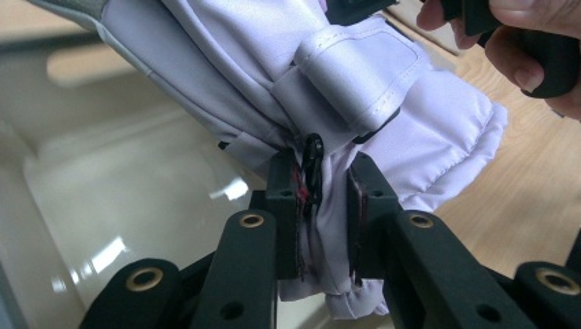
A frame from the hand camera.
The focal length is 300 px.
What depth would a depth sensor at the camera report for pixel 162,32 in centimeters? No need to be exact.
about 10 cm
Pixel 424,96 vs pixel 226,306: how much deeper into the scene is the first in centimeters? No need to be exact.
about 8 cm
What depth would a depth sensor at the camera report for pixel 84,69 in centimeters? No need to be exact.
about 28 cm
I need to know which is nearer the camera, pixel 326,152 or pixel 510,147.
pixel 326,152
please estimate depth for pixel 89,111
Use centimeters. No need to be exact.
about 26 cm
